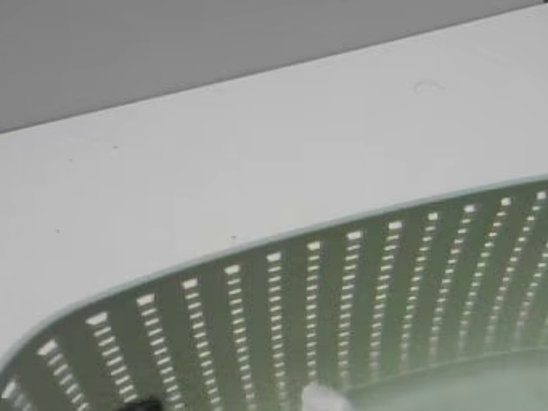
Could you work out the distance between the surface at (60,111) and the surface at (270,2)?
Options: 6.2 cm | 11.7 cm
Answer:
11.7 cm
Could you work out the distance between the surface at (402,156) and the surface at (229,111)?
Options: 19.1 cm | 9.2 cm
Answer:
9.2 cm
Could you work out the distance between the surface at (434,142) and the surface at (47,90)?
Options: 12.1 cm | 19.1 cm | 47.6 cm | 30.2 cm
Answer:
19.1 cm
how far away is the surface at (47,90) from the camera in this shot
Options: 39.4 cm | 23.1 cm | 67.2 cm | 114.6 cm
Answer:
39.4 cm
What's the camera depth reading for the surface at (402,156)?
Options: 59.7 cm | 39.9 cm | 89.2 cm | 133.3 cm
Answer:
39.9 cm
